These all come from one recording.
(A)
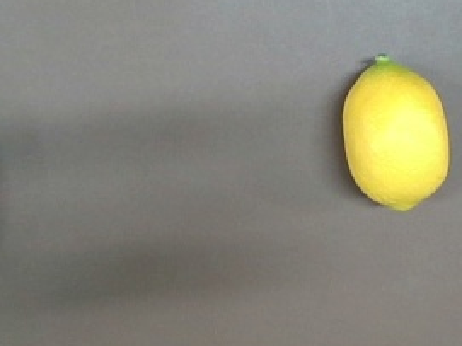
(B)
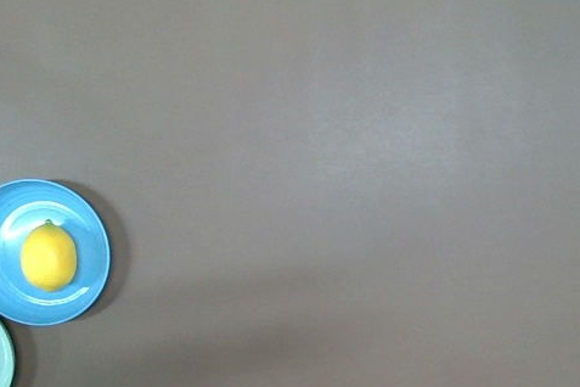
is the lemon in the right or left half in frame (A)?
Right

